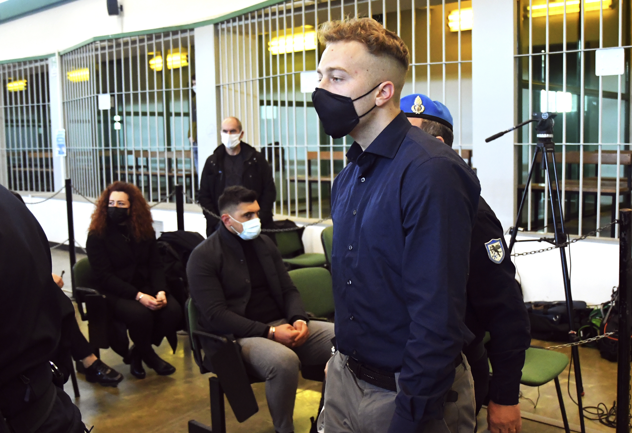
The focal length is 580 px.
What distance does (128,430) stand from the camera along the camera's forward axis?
10.8 feet

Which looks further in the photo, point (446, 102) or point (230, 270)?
point (446, 102)

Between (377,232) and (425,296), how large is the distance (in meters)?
0.20

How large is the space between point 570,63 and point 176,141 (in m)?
6.15

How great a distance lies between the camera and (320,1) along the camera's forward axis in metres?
6.36

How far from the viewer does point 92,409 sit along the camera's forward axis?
3.58 m

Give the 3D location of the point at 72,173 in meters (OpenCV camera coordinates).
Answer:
(-4.03, -0.71, 9.67)

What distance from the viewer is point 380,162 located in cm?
150

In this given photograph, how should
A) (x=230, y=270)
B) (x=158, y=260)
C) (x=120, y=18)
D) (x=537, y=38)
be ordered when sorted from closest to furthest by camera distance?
(x=230, y=270) → (x=158, y=260) → (x=537, y=38) → (x=120, y=18)

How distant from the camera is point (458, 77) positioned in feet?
19.1

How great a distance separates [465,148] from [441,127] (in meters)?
5.69

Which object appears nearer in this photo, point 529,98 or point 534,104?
point 529,98

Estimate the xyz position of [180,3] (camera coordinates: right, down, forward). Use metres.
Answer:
(-1.86, -2.93, 8.04)

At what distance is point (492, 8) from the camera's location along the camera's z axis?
5.07 m

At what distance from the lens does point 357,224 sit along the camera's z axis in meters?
1.50

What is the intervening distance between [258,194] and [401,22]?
3.96m

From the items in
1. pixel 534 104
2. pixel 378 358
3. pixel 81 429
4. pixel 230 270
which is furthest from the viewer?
pixel 534 104

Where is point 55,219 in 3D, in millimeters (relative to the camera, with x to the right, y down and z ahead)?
(-4143, 42, 9305)

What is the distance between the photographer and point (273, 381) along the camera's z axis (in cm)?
302

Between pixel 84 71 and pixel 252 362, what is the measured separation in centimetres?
761

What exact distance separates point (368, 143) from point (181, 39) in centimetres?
731

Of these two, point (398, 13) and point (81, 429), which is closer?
point (81, 429)

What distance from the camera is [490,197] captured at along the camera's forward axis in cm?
524
